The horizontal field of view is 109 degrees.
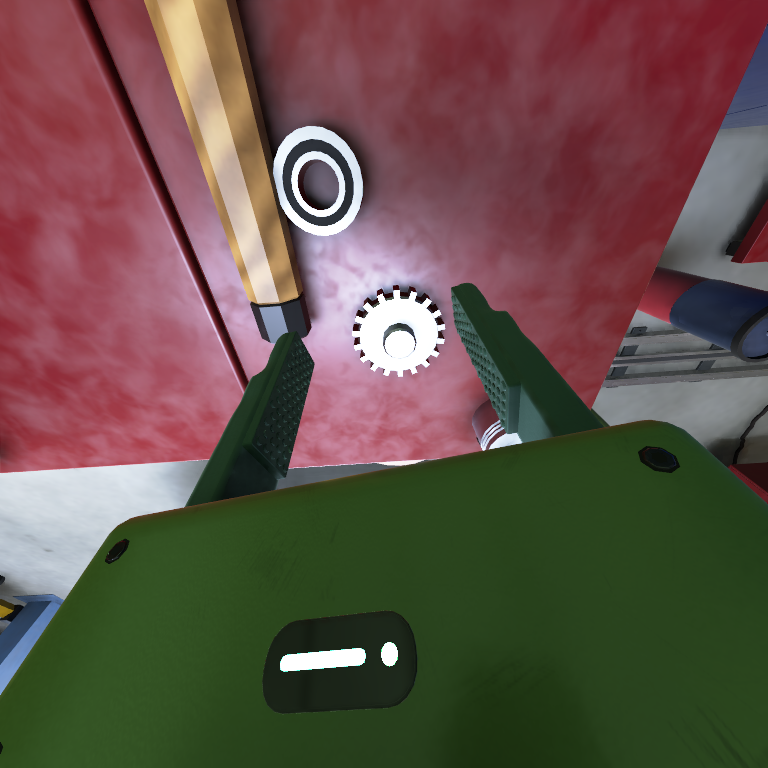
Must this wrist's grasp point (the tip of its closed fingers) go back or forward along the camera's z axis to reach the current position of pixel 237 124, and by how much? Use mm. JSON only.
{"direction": "forward", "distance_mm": 43}

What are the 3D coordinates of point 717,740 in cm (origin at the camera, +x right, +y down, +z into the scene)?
(2.8, 2.9, 2.3)

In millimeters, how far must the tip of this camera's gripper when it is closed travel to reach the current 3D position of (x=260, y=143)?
176

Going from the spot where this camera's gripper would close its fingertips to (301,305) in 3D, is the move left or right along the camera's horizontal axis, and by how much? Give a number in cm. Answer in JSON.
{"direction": "left", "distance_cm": 7.7}

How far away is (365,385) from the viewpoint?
1.187 feet

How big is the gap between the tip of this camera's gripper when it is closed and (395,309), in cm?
15.0

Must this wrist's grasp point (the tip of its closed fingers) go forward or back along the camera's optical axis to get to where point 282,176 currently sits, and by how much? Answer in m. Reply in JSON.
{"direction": "forward", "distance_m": 0.077}

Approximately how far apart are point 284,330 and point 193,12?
0.194 metres

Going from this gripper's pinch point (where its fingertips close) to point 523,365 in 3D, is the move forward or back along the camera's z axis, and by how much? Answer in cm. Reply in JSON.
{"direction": "back", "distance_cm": 6.6}

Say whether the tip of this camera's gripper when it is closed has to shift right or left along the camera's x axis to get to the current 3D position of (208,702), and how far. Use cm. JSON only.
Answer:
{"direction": "left", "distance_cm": 1.7}

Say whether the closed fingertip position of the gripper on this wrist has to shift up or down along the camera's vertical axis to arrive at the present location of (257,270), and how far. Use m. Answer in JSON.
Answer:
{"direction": "up", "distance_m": 0.066}

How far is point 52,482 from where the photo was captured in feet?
5.689

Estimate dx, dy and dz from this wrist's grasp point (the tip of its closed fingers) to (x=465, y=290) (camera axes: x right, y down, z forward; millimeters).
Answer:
(39, -9, -24)

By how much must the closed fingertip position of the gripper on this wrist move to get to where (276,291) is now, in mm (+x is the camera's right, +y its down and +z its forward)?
(-92, -51, 102)

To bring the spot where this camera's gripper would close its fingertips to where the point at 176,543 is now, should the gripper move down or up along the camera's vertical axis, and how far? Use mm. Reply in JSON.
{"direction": "down", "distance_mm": 60}

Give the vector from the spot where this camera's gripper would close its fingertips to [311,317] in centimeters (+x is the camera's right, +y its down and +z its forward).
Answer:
(-7.7, -4.3, 16.5)

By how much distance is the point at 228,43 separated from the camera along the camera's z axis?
170 millimetres

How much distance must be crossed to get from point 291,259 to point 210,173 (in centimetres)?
7.6

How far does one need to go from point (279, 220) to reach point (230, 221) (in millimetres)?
37

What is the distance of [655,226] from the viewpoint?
0.265 metres
